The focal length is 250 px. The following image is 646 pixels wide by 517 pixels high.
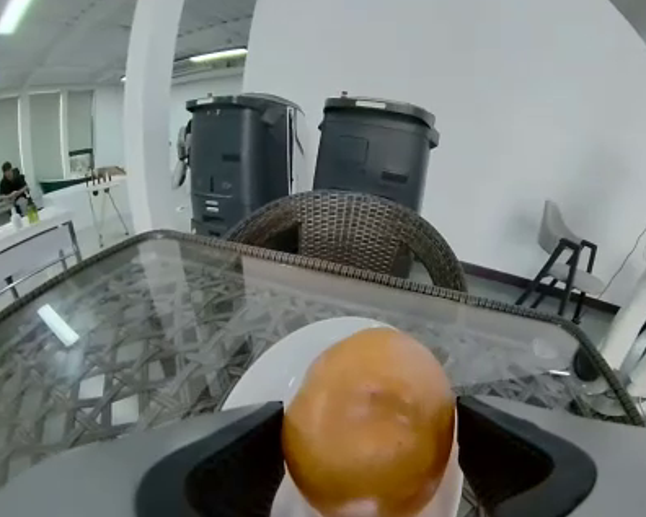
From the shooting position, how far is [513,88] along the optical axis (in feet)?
4.040

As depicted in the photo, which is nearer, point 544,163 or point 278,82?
point 544,163

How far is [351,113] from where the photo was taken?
3.409 ft

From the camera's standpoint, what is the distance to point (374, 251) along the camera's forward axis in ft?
2.112

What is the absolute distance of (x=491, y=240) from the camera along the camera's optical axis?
64.22 inches

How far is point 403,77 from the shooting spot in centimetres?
150.0

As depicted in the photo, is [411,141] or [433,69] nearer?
[411,141]

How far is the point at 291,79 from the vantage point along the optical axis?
1.788 metres

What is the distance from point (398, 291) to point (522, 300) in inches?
55.52

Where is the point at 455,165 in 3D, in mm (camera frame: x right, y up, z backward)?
(928, 698, -1572)

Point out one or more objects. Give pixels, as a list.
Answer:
- plate (256,367)
- bun (367,426)

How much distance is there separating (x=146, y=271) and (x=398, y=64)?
1972 mm

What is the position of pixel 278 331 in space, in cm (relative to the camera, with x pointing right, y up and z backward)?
(-4.2, -6.6, -22.1)

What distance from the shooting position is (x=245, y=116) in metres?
1.225

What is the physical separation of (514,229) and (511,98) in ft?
3.175

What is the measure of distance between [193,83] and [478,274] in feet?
19.872

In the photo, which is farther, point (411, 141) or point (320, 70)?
point (320, 70)

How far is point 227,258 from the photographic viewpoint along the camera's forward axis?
0.317m
